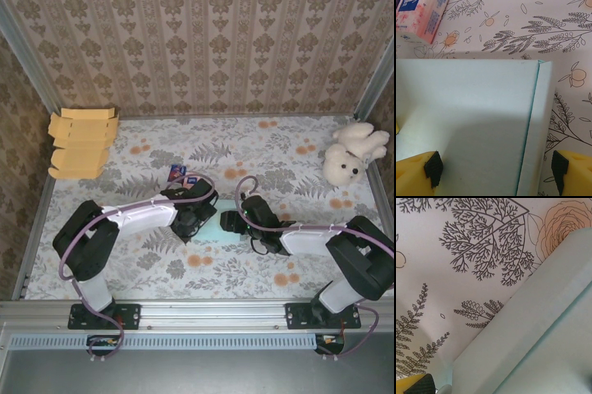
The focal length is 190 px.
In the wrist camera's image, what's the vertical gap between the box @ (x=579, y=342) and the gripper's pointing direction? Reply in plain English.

To line the gripper up with the box @ (x=579, y=342) in its own frame, it must move 0.026 m up.

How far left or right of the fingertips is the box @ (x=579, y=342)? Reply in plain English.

To be in line with the box @ (x=579, y=342), the fingertips should slide 0.029 m right.

